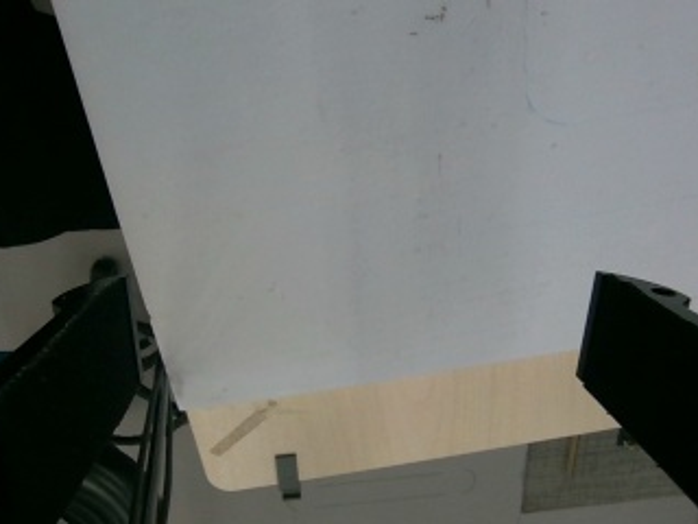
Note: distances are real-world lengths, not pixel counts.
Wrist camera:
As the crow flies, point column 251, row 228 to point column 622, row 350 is 0.287 metres.
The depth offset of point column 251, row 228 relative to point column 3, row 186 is -0.055 metres.
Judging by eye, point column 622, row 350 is 0.090 metres from the camera.
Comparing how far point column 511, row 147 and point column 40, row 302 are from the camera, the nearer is point column 511, row 147.
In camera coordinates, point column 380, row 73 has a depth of 0.322 metres.
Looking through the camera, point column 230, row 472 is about 0.441 metres away.
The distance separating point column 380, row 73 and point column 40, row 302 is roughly 0.918 metres.
